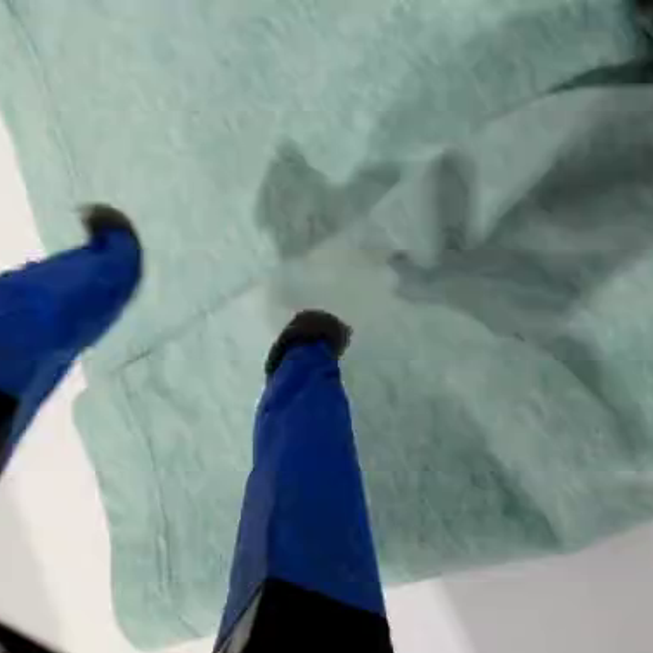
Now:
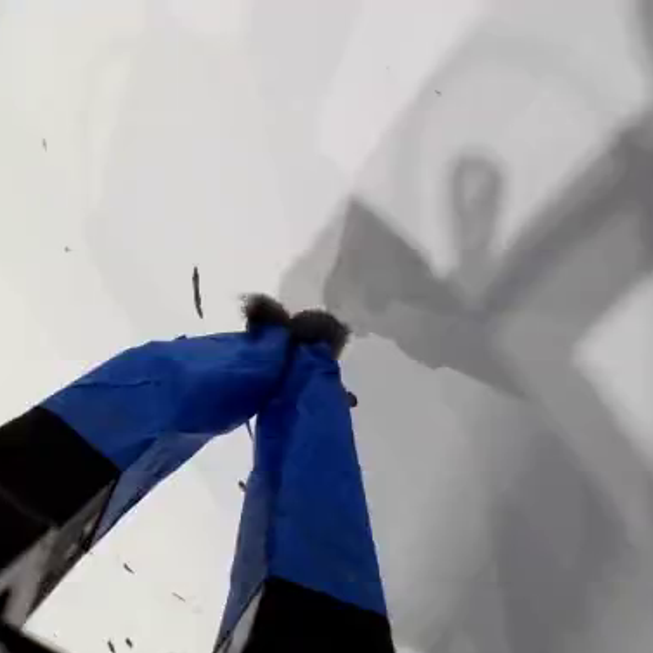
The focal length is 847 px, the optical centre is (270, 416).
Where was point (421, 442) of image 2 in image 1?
out of view
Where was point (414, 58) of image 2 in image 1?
out of view
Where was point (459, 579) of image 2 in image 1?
out of view
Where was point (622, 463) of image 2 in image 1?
out of view
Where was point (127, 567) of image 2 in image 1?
out of view
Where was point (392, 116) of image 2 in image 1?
out of view
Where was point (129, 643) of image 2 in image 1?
out of view
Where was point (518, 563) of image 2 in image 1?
out of view
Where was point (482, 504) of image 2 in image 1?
out of view
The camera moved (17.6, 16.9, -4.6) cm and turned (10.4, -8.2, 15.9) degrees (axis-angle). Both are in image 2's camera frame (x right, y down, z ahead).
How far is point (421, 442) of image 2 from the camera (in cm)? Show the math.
In image 1: out of view, so can't triangulate
Depth by eye ≈ 18.9 cm
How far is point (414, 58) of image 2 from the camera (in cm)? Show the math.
In image 1: out of view, so can't triangulate
Depth by eye ≈ 17.2 cm
